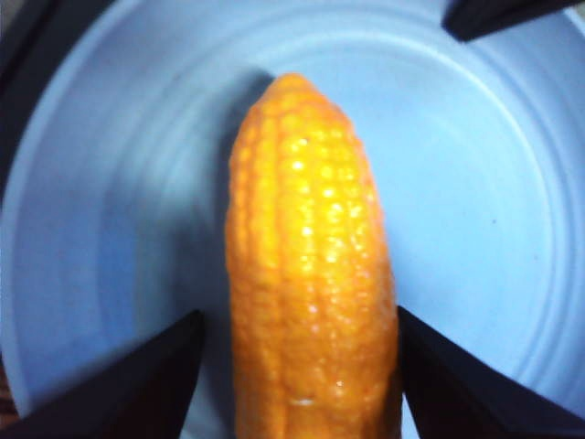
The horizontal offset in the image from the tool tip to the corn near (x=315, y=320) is 3 millimeters right.
